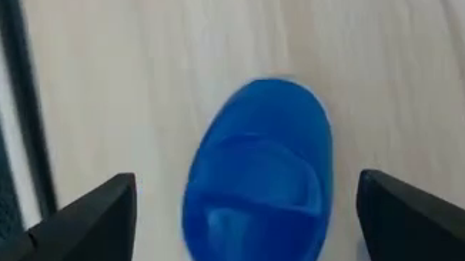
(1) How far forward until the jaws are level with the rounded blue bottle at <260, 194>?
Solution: About 0.009 meters
